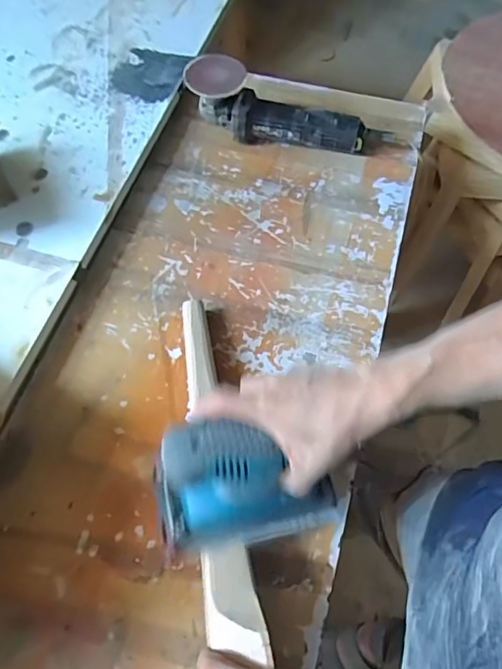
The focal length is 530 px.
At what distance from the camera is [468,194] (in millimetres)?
1083

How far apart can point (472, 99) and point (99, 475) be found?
0.96m

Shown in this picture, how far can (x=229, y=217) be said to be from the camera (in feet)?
2.74

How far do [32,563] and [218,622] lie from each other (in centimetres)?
23.8

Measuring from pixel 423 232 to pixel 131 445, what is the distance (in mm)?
886

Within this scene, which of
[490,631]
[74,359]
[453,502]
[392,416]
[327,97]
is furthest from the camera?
[327,97]

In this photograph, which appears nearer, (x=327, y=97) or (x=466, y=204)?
(x=327, y=97)

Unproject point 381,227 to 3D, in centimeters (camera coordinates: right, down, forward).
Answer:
(20.7, -17.0, 81.3)

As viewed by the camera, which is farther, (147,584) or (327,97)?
(327,97)

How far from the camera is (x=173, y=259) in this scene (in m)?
0.80

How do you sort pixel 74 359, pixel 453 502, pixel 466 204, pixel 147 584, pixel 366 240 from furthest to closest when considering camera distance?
1. pixel 466 204
2. pixel 366 240
3. pixel 74 359
4. pixel 147 584
5. pixel 453 502

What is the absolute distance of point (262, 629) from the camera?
0.49 meters

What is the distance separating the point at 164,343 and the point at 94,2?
0.76 m

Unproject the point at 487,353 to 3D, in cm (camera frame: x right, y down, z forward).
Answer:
(18.3, 1.3, 39.4)

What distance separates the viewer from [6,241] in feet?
2.53

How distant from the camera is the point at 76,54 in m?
0.96

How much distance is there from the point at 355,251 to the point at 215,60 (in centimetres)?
37.5

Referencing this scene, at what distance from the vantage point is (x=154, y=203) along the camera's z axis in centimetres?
84.0

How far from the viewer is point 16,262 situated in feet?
2.47

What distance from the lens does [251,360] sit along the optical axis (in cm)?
71.6

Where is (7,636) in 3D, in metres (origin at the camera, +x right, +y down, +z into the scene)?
(-0.255, 0.318, 0.579)

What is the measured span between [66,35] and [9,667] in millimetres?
1006

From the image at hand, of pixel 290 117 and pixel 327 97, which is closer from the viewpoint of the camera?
pixel 290 117
